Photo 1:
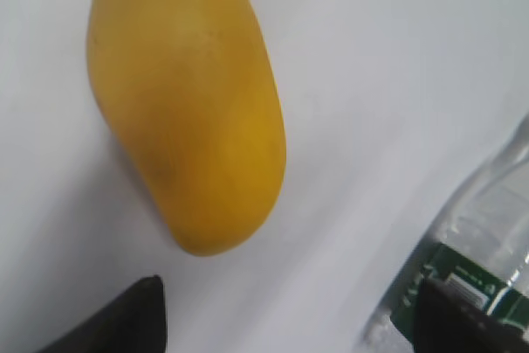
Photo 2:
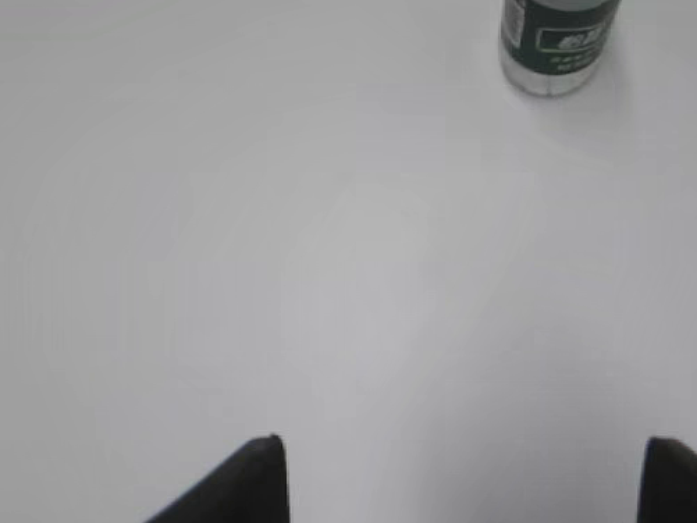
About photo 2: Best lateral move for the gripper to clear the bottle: left.
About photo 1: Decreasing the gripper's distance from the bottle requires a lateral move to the right.
